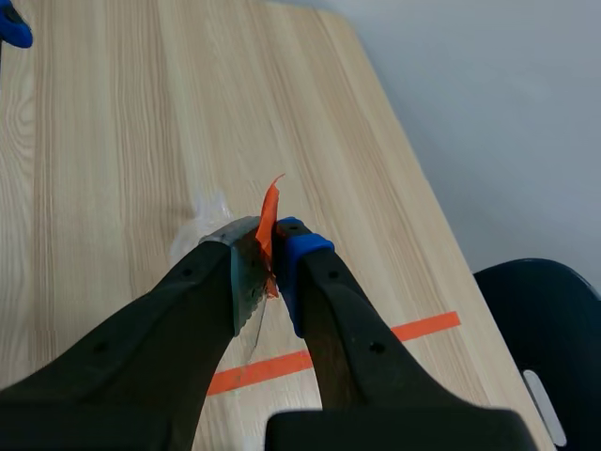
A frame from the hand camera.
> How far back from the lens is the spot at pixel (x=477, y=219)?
1095 millimetres
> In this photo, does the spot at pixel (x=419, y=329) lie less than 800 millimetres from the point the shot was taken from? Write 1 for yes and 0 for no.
1
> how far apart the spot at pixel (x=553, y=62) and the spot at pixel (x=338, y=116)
466 millimetres
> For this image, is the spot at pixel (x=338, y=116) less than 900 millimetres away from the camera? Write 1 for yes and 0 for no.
1
